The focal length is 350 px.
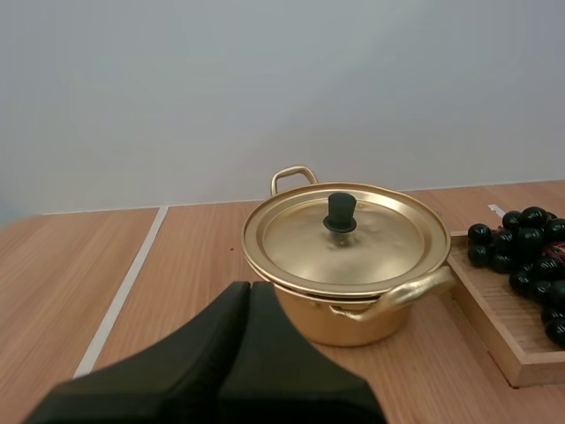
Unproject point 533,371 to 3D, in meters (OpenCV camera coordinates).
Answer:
(0.166, 0.109, 0.230)

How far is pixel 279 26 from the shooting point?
15.12 inches

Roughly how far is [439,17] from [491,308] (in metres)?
0.322

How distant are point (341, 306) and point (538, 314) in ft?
0.590

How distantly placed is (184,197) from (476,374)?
398 mm

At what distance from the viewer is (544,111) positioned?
1.503ft

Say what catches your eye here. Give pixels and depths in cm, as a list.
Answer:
- lid (388, 239): 27.2 cm
- pot (349, 292): 21.7 cm

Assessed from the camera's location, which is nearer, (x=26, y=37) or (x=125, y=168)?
(x=26, y=37)

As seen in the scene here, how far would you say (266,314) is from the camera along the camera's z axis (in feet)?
0.312

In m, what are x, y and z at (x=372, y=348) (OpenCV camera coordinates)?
(0.067, 0.109, 0.270)

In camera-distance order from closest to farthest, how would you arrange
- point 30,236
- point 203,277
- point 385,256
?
point 385,256, point 203,277, point 30,236

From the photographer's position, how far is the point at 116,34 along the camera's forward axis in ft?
1.239

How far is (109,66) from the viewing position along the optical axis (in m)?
0.394

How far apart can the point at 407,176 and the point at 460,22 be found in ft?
0.651

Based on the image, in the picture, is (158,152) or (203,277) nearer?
(203,277)

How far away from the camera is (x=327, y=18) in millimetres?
384

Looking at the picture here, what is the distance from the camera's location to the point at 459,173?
19.60 inches

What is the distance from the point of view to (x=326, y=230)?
281mm
